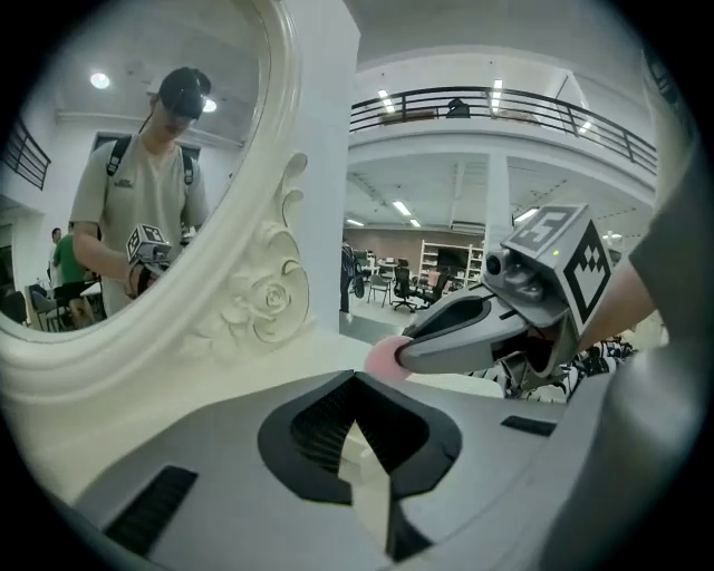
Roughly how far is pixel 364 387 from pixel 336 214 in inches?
15.82

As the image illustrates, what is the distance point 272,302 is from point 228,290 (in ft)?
0.20

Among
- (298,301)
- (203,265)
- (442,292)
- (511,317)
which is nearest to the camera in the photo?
(511,317)

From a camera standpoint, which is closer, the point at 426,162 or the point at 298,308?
the point at 298,308

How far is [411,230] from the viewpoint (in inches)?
173.11

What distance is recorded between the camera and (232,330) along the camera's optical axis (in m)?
0.18

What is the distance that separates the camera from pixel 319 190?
0.32 metres

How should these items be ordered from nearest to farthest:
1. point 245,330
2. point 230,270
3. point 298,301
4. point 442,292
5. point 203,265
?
point 203,265 < point 230,270 < point 245,330 < point 298,301 < point 442,292

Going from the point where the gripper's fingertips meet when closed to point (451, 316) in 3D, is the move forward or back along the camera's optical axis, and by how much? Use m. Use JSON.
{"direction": "forward", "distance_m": 0.047}

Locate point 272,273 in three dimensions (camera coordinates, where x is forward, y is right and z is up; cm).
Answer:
(23.0, -12.2, 1.6)

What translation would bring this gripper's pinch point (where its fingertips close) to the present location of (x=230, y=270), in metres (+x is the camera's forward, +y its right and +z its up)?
(0.059, -0.155, 0.070)

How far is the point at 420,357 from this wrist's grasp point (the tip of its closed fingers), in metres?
0.04

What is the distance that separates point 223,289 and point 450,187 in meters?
3.93

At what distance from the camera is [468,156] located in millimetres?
1632

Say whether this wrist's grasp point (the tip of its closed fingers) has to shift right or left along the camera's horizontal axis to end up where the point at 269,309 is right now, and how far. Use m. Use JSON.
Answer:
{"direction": "left", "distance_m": 0.126}

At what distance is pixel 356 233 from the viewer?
491.4 centimetres

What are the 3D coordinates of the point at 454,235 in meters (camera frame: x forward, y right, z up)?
(4.123, 2.673, 1.329)

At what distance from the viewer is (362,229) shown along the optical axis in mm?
4807

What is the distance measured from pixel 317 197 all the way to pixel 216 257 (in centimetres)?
23.3

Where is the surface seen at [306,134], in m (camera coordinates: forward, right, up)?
(0.242, -0.093, 0.277)

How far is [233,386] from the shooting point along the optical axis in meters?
0.17

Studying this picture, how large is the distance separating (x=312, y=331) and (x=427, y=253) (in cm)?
458.5

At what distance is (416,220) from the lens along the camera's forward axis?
422.3 centimetres

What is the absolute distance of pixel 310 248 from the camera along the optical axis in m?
0.32

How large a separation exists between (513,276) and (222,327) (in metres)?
0.31

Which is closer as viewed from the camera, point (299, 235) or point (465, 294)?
point (465, 294)

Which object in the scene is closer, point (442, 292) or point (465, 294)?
point (465, 294)
